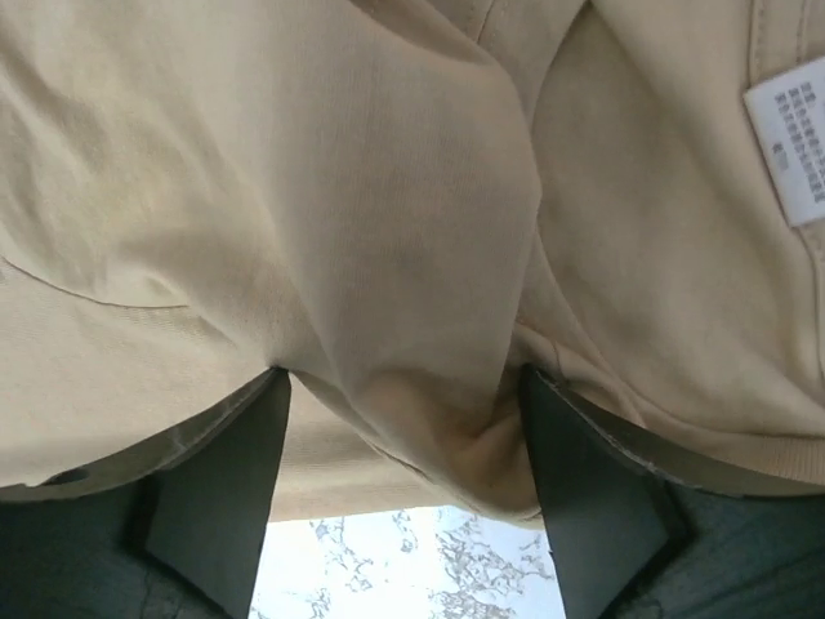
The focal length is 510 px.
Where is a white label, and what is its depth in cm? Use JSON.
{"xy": [786, 106], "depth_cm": 11.2}
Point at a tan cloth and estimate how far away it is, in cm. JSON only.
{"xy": [396, 200], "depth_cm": 11.5}
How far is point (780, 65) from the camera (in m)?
0.110
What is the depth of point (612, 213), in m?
0.129
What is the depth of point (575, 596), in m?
0.104
